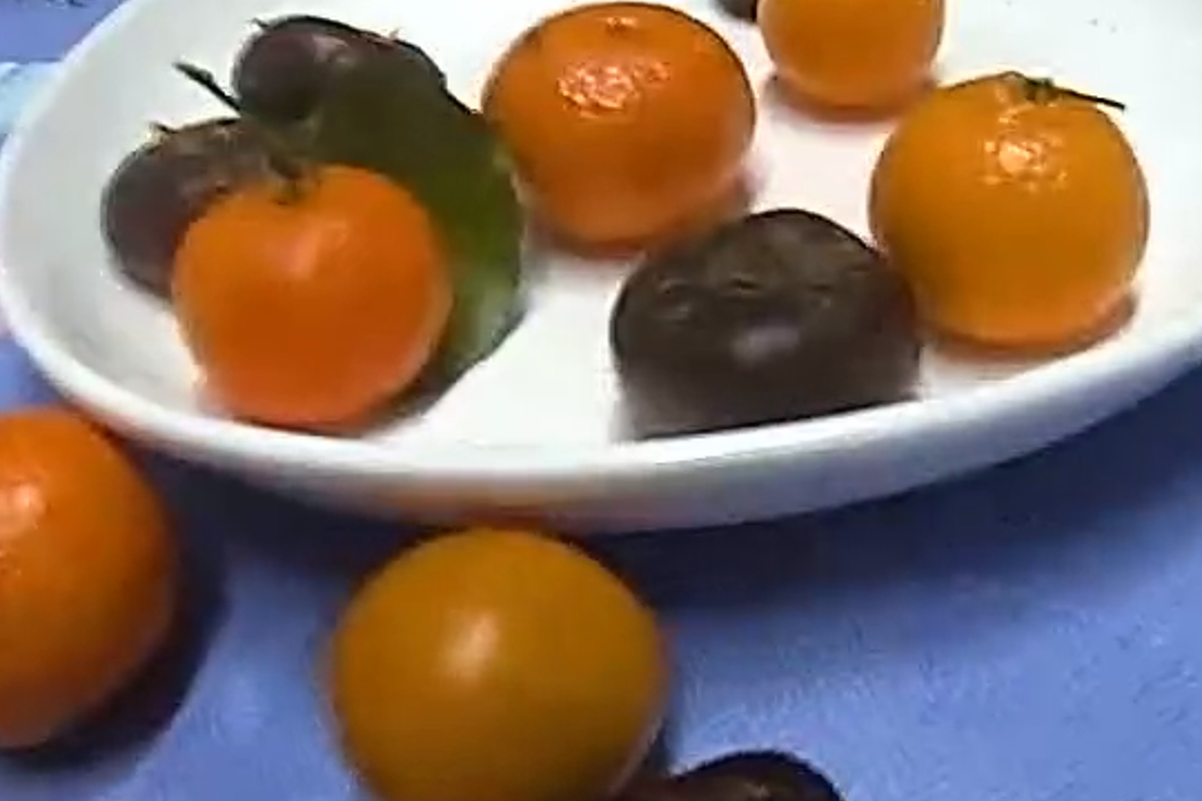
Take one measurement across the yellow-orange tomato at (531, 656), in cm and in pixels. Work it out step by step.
Actual span ≈ 3.6 cm
Edges: (351, 771), (633, 592)
Apparent span = √((633 - 351)² + (771 - 592)²) = 334 px
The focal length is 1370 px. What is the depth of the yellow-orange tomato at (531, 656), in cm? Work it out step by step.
Depth = focal length · actual span / apparent span = 1370 · 3.6 / 334 = 14.8 cm
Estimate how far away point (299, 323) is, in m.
0.182
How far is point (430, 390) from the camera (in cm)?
20.1
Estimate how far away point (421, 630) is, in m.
0.138
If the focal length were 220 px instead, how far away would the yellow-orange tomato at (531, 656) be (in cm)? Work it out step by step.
Depth = focal length · actual span / apparent span = 220 · 3.6 / 334 = 2.4 cm
